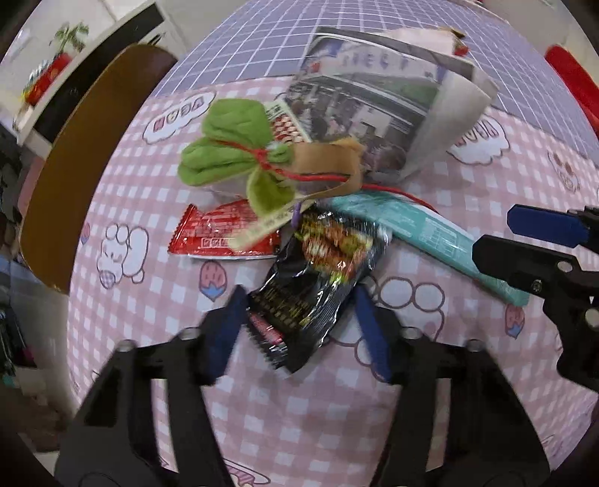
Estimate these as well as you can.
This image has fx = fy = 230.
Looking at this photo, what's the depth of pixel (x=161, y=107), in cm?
21.4cm
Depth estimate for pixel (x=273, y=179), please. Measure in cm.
12.0cm
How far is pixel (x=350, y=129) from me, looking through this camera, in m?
0.122m
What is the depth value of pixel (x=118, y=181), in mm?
184mm
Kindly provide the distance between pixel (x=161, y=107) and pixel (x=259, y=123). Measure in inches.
7.7in
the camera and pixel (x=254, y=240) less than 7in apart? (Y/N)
Y
